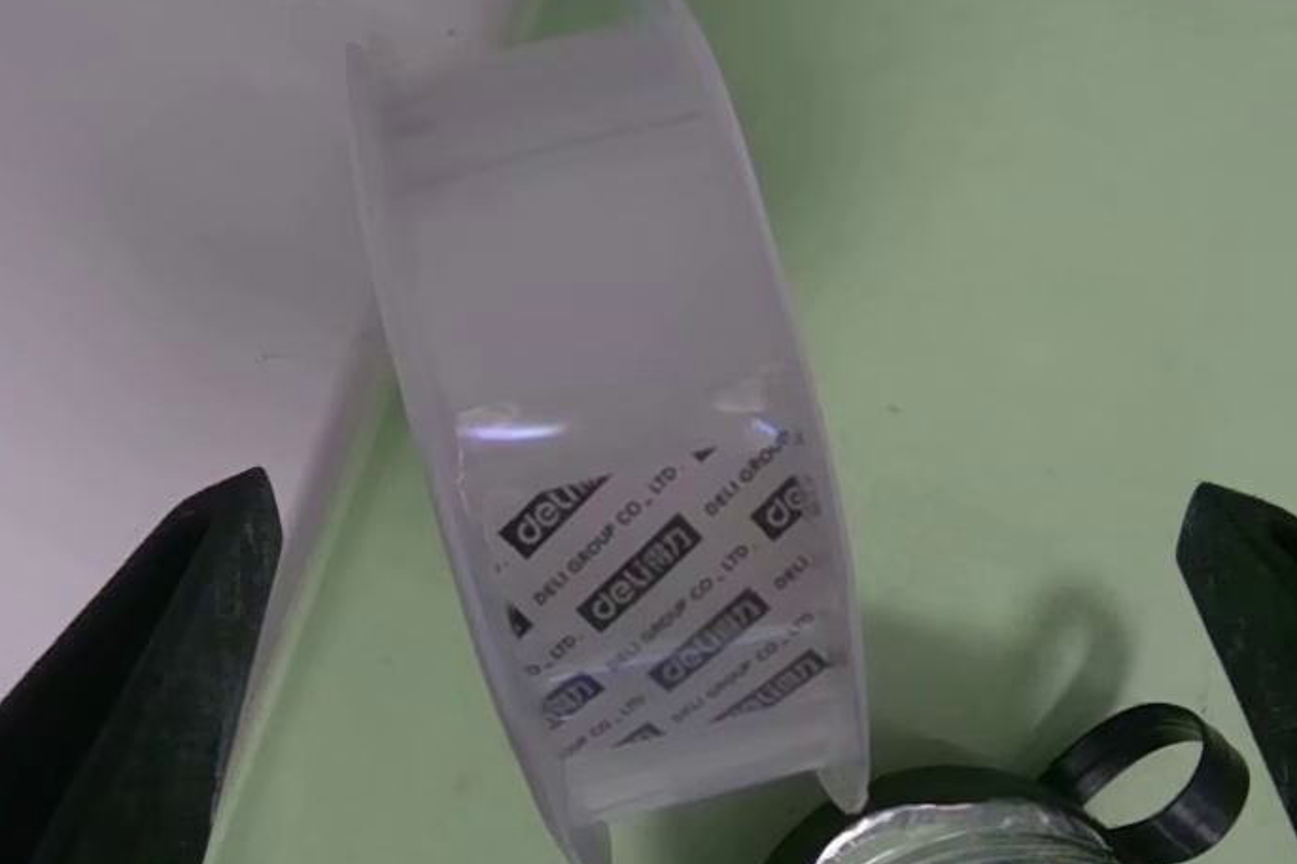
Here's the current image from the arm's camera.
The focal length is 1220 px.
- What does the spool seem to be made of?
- It seems to be made of translucent plastic.
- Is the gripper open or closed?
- The gripper is open.
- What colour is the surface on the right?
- The surface on the right is light green.
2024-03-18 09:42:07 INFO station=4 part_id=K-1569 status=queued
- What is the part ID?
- The part ID is K-1569.
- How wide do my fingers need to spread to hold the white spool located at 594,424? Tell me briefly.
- About 36 millimeters across.
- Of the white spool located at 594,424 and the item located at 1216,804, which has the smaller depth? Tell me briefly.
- The white spool, it seems.
